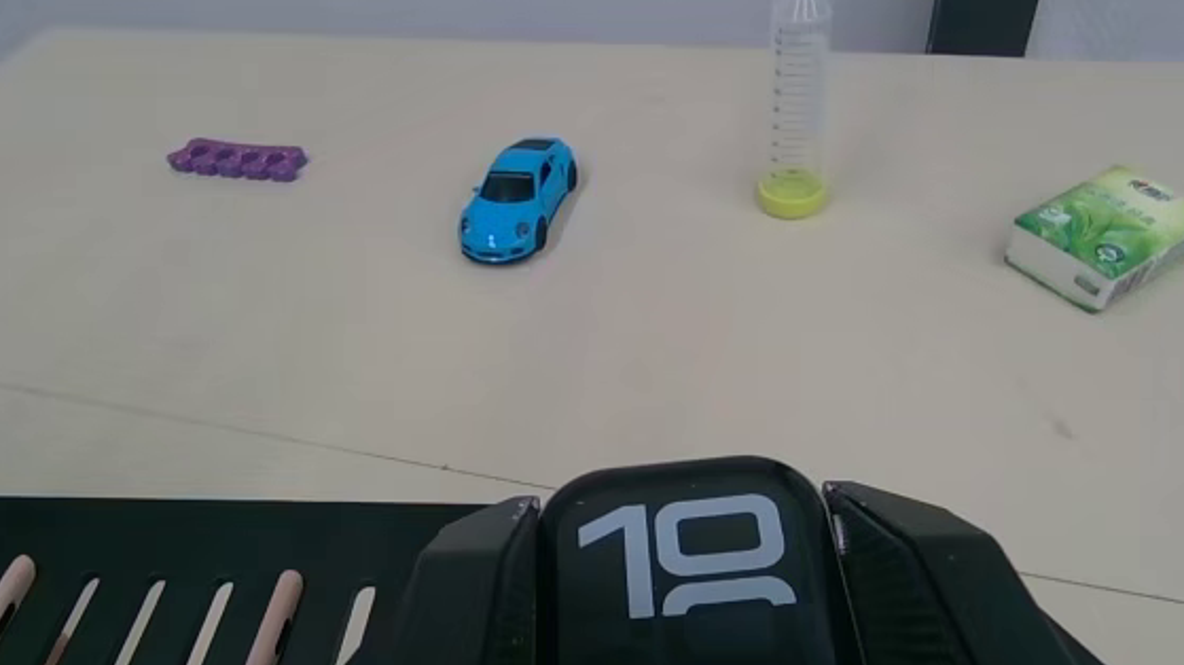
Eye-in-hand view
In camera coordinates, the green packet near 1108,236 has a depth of 36.9 centimeters.
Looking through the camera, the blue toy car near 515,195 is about 44.1 centimeters away.
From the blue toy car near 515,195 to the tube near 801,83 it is 15.3 centimeters.
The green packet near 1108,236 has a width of 7.7 centimeters.
